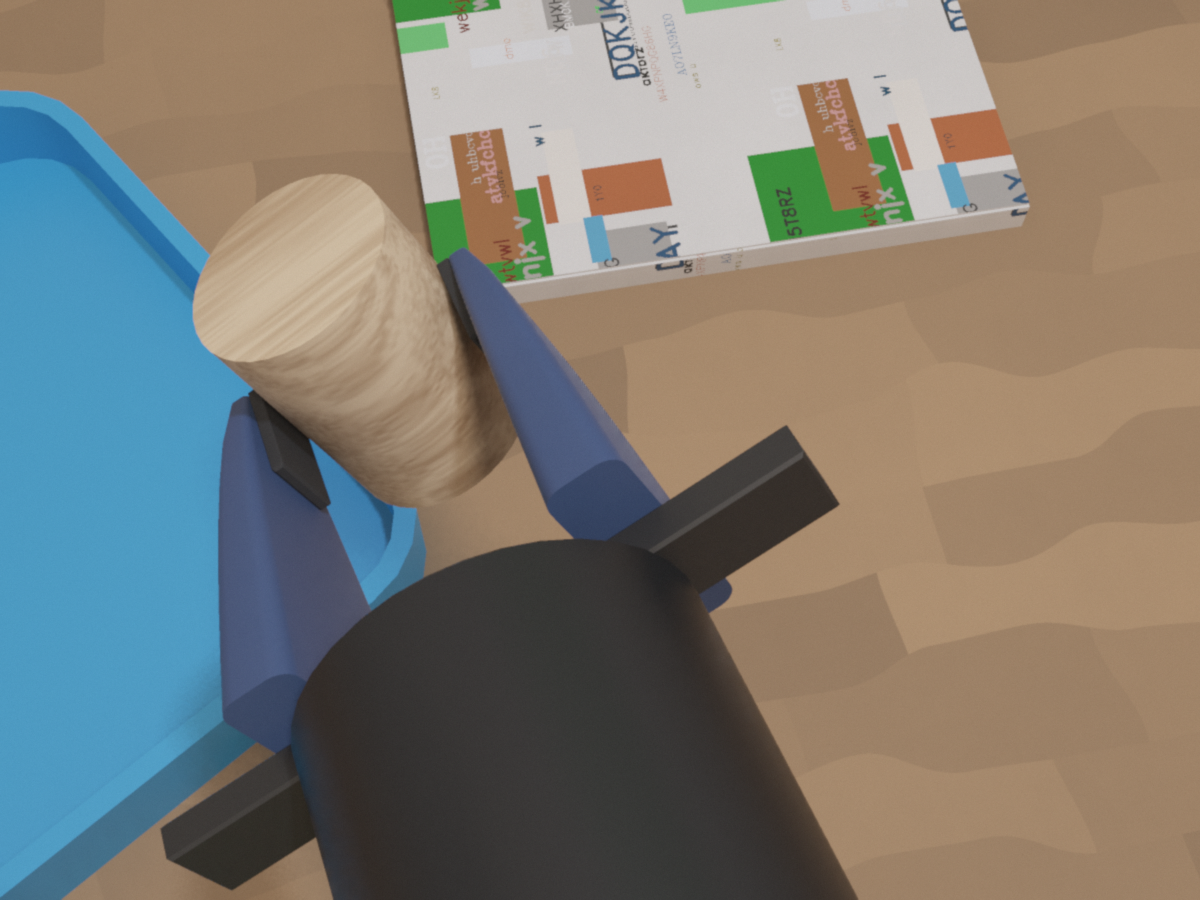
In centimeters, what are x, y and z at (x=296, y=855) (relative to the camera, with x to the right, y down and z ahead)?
(-9.1, 12.1, 48.4)

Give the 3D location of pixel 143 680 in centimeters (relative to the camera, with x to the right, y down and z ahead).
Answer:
(-14.2, 7.2, 50.5)

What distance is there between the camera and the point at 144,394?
0.55m

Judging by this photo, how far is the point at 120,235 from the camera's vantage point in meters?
0.58

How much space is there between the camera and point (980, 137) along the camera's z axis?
1.915ft

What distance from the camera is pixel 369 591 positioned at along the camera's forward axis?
1.593 feet

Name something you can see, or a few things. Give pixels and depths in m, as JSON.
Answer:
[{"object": "cylinder", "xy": [354, 340], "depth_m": 0.241}]

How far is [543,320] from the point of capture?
565 mm

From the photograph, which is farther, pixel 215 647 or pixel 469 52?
pixel 469 52

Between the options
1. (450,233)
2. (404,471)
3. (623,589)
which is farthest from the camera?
(450,233)

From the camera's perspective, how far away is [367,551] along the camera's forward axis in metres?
0.52

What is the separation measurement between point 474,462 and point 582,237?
30.6 centimetres

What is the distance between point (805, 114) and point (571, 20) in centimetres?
9.5

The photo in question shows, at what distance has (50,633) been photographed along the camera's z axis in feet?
1.68

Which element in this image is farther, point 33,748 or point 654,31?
point 654,31

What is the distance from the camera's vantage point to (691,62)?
1.962 ft

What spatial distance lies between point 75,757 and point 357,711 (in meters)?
0.34

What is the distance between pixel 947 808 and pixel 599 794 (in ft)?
1.12
